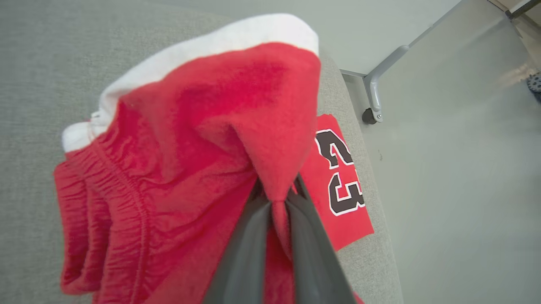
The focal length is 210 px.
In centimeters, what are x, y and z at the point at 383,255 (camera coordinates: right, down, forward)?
(13.0, 11.9, 23.3)

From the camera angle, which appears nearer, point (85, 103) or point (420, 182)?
point (85, 103)

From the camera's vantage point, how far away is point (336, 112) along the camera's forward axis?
29.0 cm

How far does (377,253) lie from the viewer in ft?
0.759

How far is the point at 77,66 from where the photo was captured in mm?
180

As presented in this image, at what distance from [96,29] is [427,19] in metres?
0.795

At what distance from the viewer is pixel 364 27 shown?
609 millimetres

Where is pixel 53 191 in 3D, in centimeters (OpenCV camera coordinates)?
(-15.5, 2.9, 14.5)

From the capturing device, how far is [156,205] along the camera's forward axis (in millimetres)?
161

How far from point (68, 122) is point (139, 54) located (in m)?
0.092

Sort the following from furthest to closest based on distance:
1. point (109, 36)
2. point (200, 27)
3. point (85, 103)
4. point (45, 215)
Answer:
point (200, 27) > point (109, 36) > point (85, 103) > point (45, 215)

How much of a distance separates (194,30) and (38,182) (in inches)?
8.43

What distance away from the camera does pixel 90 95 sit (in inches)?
6.92

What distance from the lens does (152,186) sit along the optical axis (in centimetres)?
16.5

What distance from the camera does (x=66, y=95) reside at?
0.553 feet

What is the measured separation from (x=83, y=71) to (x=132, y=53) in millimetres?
46

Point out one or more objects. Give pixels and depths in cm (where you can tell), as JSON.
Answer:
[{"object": "metal frame leg", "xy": [374, 93]}, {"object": "garment", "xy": [177, 169], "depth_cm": 16.0}]

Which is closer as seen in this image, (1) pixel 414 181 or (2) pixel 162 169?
(2) pixel 162 169
